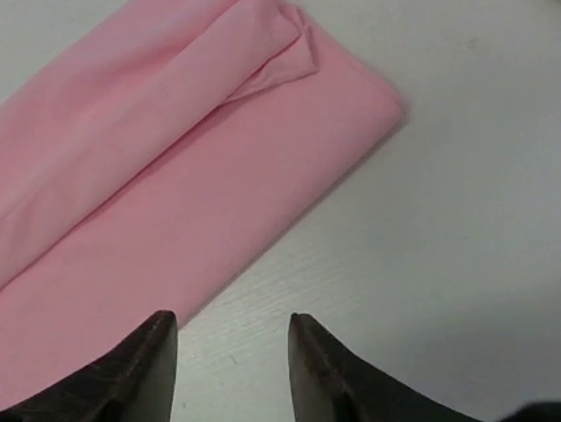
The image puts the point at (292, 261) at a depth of 11.7 inches.
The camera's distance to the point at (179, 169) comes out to 12.5 inches.
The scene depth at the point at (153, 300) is 11.9 inches.
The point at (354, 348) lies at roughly 11.2 inches from the camera.
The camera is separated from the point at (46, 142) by 13.2 inches.
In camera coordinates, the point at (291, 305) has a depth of 11.5 inches.
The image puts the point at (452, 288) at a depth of 11.2 inches.
